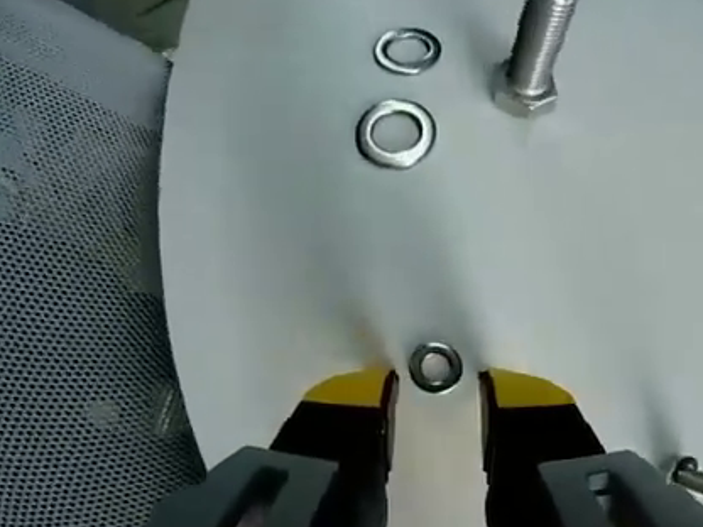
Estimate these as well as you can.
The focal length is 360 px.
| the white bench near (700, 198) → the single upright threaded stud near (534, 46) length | 4.6 inches |
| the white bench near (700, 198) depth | 4.4 inches |
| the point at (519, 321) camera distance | 4.8 inches |
